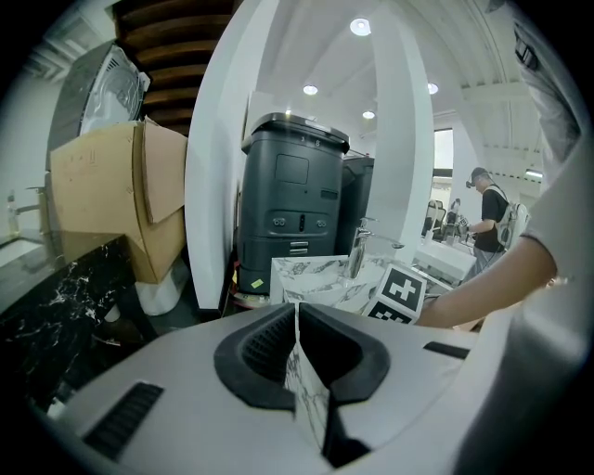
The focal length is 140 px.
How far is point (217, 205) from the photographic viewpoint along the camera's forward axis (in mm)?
656

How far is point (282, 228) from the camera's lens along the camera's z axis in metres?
0.697

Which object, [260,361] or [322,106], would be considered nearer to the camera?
[260,361]

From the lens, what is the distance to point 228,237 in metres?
1.045

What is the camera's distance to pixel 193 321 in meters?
0.598

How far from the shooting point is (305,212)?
72.1 cm

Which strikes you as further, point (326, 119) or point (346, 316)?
point (326, 119)

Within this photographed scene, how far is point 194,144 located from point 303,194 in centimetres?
52.0

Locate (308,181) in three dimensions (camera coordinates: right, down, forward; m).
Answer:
(0.057, -0.270, 0.681)

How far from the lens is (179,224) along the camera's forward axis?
0.451 m

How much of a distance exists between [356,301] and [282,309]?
1.230ft

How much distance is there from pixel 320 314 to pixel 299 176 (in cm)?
66.4

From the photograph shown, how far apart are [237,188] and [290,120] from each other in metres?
1.089

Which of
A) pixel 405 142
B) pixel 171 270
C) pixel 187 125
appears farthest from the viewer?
pixel 187 125

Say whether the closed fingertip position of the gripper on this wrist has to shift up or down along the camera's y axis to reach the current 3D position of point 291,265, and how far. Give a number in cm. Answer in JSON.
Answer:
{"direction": "down", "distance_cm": 2.9}

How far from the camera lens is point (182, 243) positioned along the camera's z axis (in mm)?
487

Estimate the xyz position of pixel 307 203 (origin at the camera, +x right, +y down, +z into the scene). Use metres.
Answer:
(0.053, -0.161, 0.711)

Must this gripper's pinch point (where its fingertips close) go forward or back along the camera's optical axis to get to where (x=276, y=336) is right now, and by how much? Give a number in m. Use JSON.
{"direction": "back", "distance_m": 0.030}

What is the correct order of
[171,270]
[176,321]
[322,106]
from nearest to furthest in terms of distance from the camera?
[176,321]
[171,270]
[322,106]

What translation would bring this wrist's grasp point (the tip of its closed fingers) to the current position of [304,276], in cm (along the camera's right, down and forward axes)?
(1.3, 6.3, 26.6)

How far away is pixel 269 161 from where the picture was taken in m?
0.597

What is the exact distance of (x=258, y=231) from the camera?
674 mm

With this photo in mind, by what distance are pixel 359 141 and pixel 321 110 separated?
66.11 inches

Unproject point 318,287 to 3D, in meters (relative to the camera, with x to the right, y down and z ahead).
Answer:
(0.054, 0.131, 0.337)

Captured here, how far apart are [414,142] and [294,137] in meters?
0.558

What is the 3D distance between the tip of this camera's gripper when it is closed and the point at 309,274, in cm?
28.9

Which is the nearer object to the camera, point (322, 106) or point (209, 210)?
point (209, 210)
